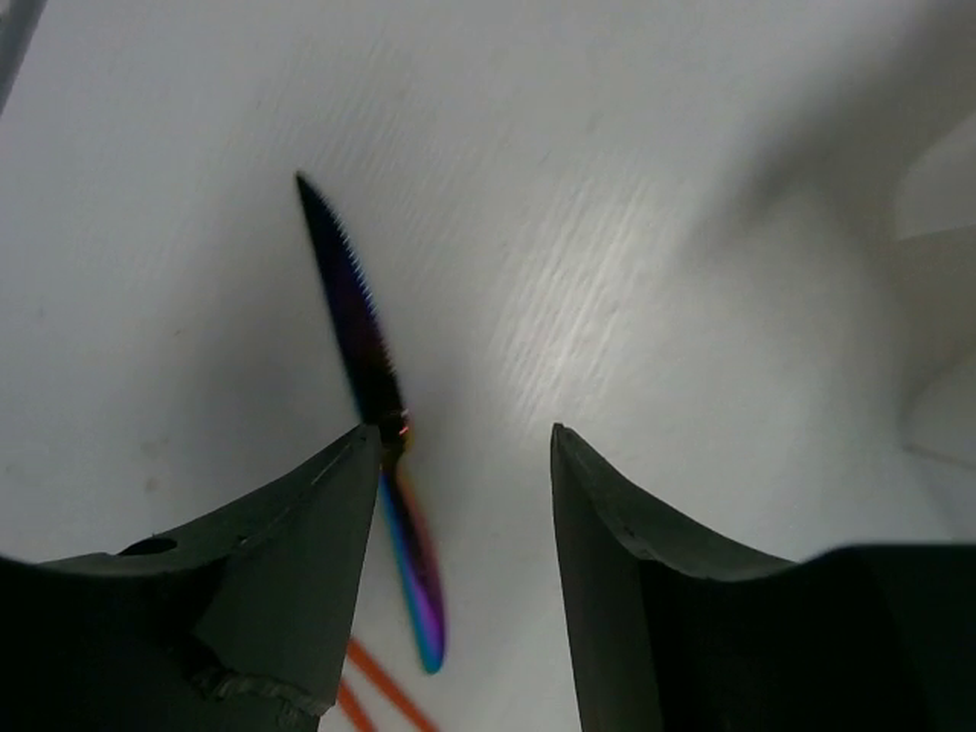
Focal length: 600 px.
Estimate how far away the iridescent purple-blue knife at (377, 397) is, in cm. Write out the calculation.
Actual span ~ 19.8 cm
Edge pixels: (326, 200), (444, 656)
Apparent span = sqrt((444 - 326)**2 + (656 - 200)**2) = 471 px
Depth = focal length * actual span / apparent span = 600 * 19.8 / 471 = 25.2 cm
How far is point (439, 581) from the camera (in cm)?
25.5
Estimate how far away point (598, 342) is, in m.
0.246
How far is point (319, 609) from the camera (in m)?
0.100
